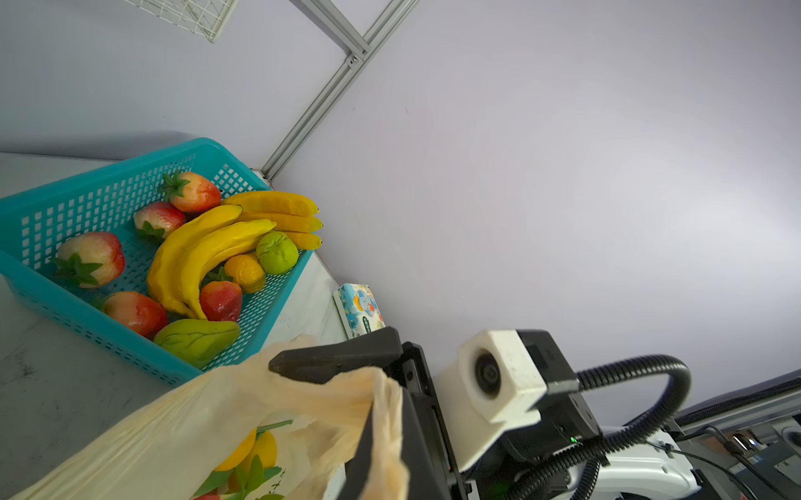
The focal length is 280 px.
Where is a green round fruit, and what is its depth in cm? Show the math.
Location: (276, 251)
Opposite edges: (261, 239), (291, 268)
Span in the image = √((291 - 261)² + (268 - 239)²) = 42 px
Actual span ≈ 6.7 cm
Distance = focal length · actual span / span in the image = 280 · 6.7 / 42 = 44.7 cm
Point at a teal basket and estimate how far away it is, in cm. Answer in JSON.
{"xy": [96, 200], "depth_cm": 33.3}
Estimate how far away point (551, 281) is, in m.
0.624
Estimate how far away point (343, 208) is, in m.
0.756
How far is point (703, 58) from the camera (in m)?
0.476
